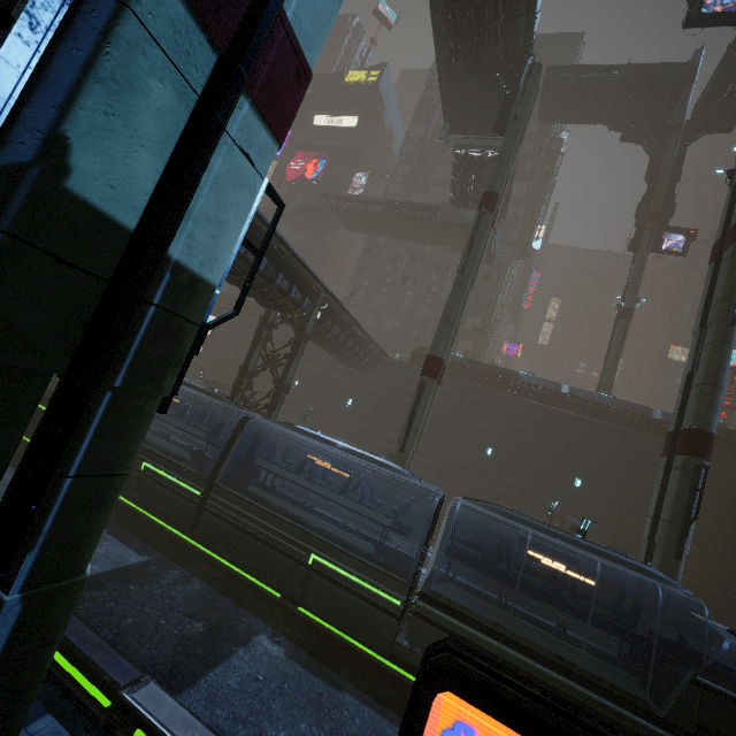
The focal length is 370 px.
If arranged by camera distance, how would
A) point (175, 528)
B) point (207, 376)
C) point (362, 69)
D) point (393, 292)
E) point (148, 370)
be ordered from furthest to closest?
point (362, 69) → point (393, 292) → point (207, 376) → point (175, 528) → point (148, 370)

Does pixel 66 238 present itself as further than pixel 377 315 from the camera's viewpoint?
No

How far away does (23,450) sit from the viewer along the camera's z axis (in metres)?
18.6

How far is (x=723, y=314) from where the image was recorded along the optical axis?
47.4ft

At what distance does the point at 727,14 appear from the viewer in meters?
17.6

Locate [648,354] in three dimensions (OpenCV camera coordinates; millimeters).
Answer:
(59401, -2805, 78062)

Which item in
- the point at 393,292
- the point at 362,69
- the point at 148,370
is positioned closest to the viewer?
the point at 148,370

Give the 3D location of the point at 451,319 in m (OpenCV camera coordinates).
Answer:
(4.00, -2.35, 17.67)

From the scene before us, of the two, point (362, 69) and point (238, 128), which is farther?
point (362, 69)

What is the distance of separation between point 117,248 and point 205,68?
1959mm

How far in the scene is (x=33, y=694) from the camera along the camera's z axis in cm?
376

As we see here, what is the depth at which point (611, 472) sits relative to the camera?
82.8 feet

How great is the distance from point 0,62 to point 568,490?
30.6m

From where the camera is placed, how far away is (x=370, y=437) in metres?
31.1

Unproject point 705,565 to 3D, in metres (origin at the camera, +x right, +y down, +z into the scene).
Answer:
(20.78, 12.14, 22.66)

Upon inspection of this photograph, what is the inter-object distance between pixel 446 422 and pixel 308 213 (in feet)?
90.8

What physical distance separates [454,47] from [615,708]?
29.4 metres

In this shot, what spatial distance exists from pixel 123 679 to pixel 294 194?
55963 mm

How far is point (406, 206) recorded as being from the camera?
35.8m

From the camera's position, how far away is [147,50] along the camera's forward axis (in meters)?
3.07

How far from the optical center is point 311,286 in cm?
1905

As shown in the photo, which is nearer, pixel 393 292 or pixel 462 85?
pixel 462 85

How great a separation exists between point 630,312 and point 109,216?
35854 millimetres
